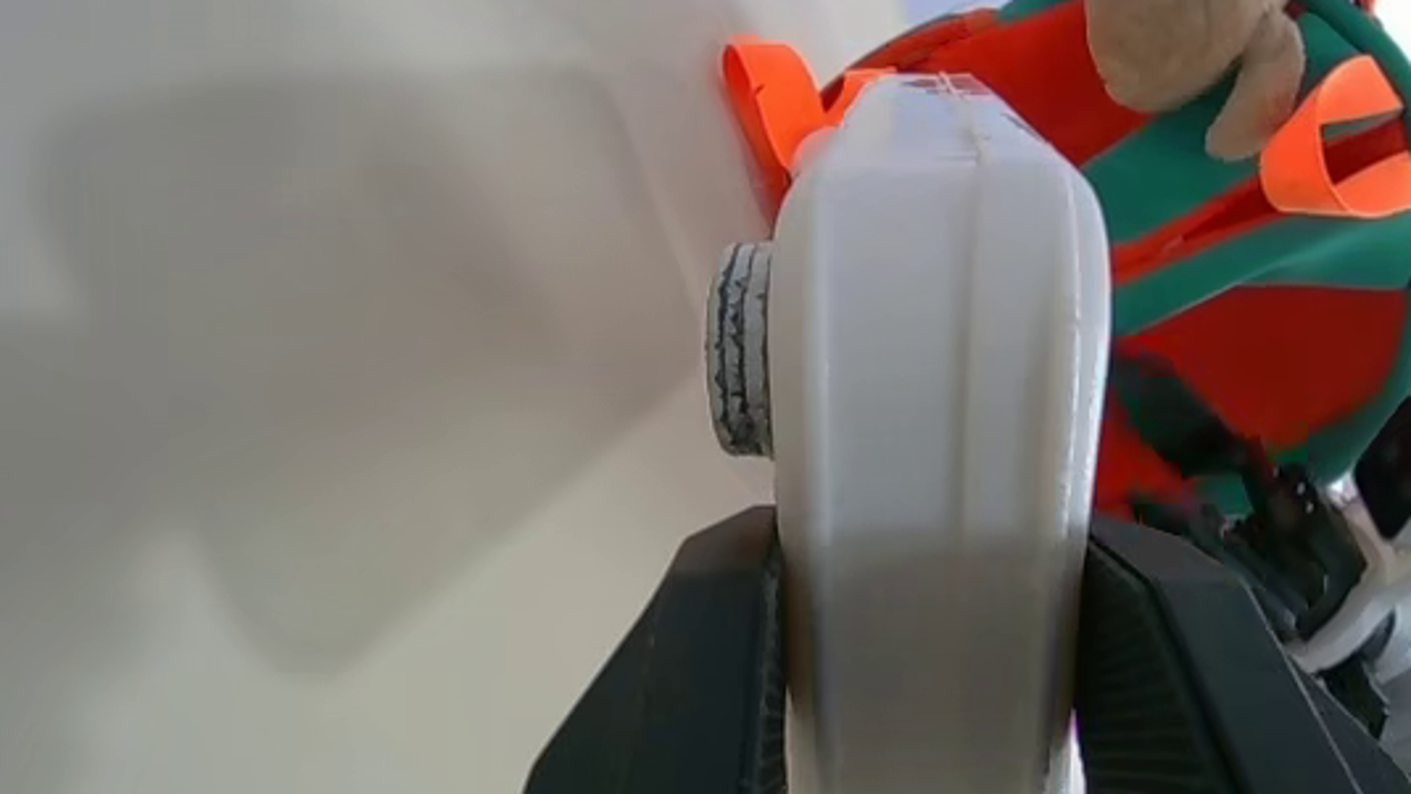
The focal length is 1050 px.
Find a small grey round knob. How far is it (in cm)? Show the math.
Location: (734, 341)
Endpoints: (738, 244), (738, 455)
Apparent size = 455 - 244 = 211 px
True size ≈ 2.1 cm
Distance from the camera = focal length · true size / apparent size = 1050 · 2.1 / 211 = 10.5 cm
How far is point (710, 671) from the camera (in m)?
0.07
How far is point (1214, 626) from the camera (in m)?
0.07
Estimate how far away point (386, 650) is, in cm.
15.6
